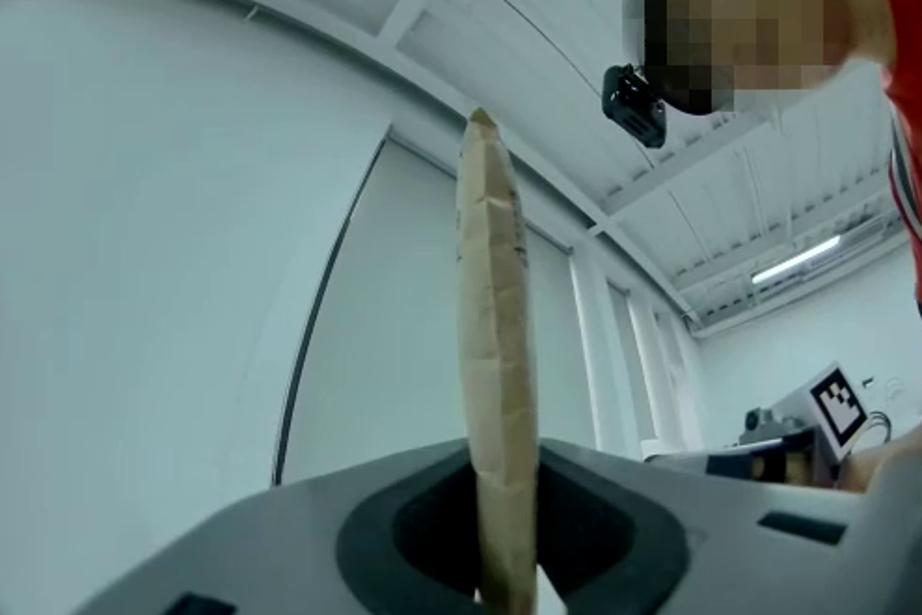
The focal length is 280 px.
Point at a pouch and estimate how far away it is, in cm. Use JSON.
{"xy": [496, 364], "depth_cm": 8.1}
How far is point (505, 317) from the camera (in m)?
0.09
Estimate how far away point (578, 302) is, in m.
1.98
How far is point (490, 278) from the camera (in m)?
0.09
